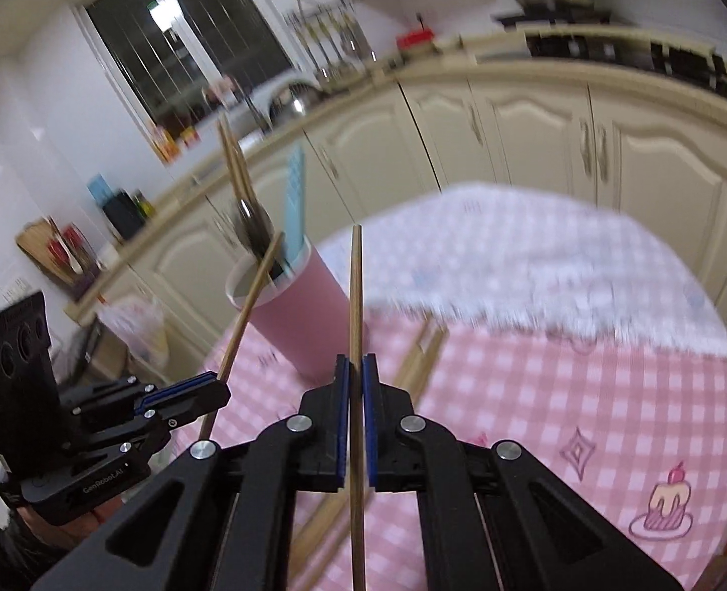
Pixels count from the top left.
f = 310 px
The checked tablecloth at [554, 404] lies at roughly 17.4 centimeters from the camera.
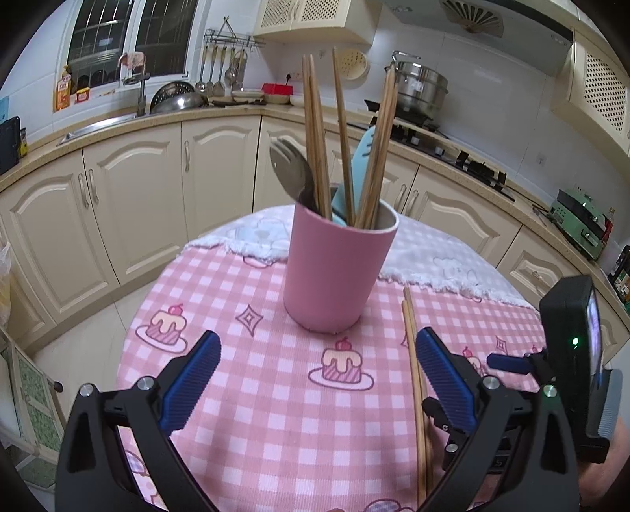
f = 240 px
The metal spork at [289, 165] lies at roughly 14.2 centimeters from the camera.
